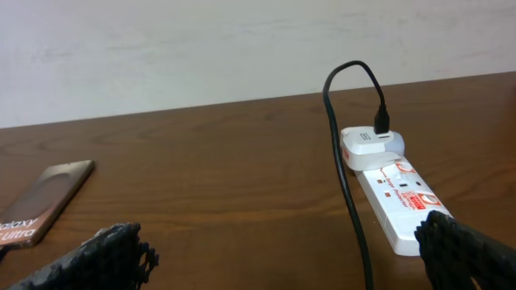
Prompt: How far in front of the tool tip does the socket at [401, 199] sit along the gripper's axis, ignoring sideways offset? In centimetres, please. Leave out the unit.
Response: 17.0

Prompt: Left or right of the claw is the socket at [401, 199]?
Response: right

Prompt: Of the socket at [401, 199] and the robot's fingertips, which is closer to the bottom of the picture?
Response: the robot's fingertips

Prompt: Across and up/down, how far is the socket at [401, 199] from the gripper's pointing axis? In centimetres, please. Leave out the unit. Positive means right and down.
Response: [13.3, 10.5]

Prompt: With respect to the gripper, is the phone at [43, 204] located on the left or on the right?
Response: left

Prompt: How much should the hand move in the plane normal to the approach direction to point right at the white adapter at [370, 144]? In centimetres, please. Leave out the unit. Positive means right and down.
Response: [11.4, 6.9]

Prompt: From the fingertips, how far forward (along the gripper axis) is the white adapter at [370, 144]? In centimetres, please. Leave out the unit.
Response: 22.8

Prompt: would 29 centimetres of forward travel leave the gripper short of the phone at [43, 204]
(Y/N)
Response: N

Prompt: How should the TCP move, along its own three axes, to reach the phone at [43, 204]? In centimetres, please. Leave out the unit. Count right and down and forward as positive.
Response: [-30.3, 15.9, 22.8]

